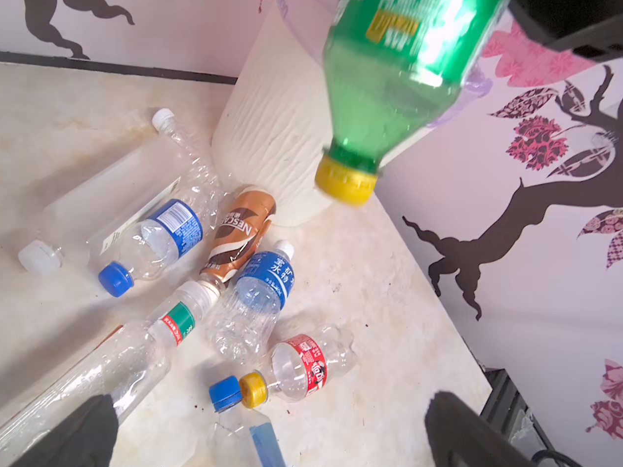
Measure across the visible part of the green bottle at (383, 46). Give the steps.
Physical size ≈ 5.5 cm
Endpoints: (334, 22), (461, 85)
Apparent size = √((461 - 334)² + (85 - 22)²) = 142 px
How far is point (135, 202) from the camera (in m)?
0.36
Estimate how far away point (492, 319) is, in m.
0.68
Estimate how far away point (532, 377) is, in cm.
64.8
